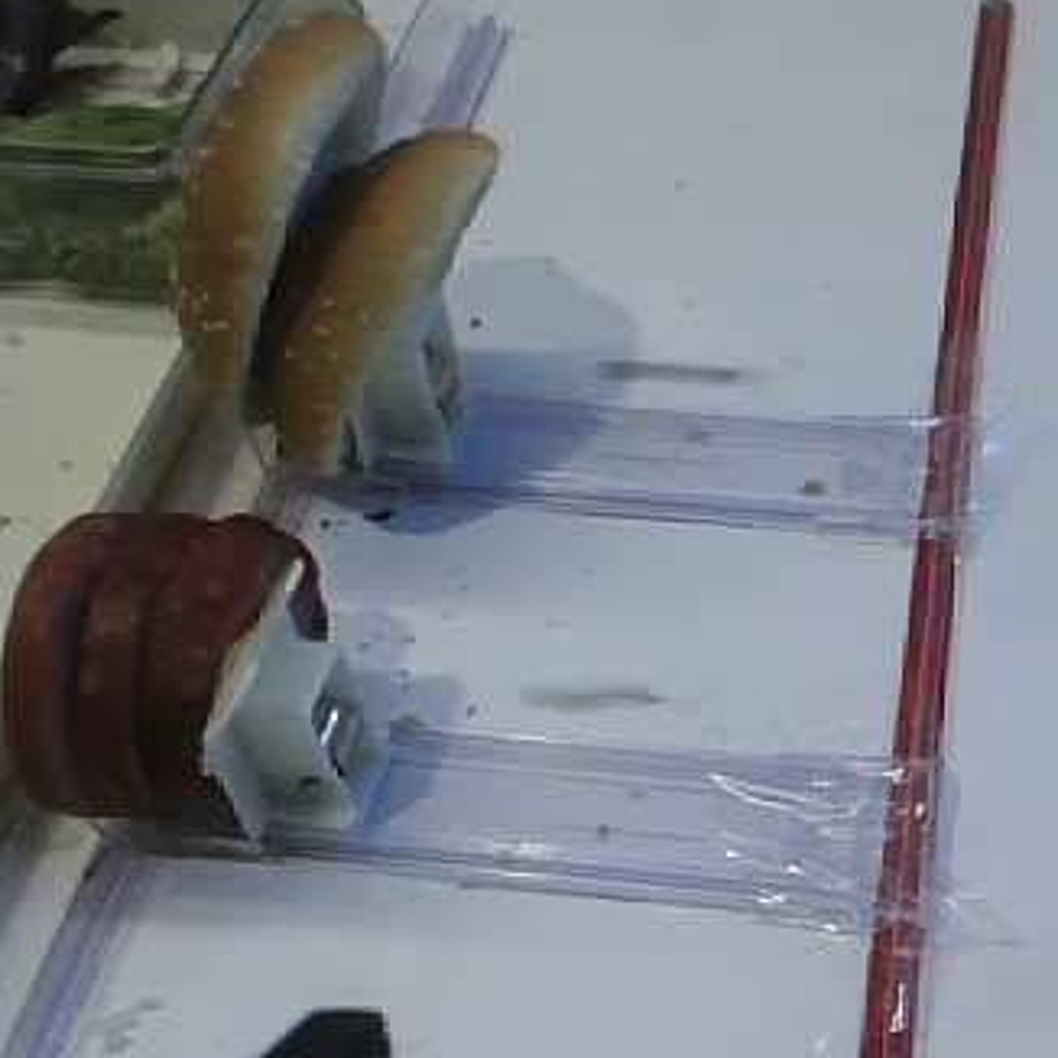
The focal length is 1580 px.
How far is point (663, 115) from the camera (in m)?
0.500
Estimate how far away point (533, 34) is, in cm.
53.1
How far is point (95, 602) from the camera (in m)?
0.303
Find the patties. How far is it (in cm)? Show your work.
Pixel: (121, 663)
Edge pixels: (162, 514), (162, 812)
Size in the image = 812 − 514 = 298 px
Physical size ≈ 5.9 cm
Depth = focal length × physical size / size in the image = 1580 × 5.9 / 298 = 31.3 cm
